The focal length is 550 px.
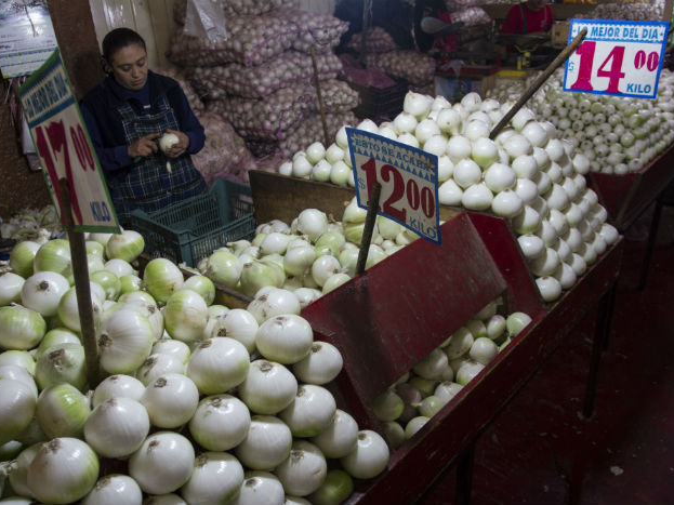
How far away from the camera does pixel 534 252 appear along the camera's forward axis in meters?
2.19

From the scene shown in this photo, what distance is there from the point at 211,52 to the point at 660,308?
409 centimetres

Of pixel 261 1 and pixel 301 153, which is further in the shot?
pixel 261 1

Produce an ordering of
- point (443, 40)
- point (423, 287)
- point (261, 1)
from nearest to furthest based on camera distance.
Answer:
point (423, 287), point (261, 1), point (443, 40)

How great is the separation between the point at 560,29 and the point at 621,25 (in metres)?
3.12

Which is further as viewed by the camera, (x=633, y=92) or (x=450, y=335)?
(x=633, y=92)

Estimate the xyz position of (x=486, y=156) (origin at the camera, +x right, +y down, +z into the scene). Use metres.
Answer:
(0.62, -0.40, 2.28)

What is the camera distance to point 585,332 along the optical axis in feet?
13.1

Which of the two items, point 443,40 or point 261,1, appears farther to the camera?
point 443,40

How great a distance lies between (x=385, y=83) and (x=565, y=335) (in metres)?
4.43

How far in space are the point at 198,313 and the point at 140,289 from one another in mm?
340

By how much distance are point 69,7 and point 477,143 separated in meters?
2.84

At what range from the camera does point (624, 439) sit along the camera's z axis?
118 inches

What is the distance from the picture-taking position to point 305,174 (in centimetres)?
277

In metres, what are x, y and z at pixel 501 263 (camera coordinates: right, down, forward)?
(0.66, 0.04, 2.23)

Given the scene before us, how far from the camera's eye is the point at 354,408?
1.43 meters

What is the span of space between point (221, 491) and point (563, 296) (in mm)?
1685

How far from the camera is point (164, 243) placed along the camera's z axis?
2.34m

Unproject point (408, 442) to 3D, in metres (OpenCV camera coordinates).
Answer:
(0.19, 0.50, 1.47)

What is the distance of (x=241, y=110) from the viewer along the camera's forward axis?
478 centimetres

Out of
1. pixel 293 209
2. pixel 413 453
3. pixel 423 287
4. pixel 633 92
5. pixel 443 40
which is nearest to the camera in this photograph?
pixel 413 453

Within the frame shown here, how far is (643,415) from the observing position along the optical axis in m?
3.18

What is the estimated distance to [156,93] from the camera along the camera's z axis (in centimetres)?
330
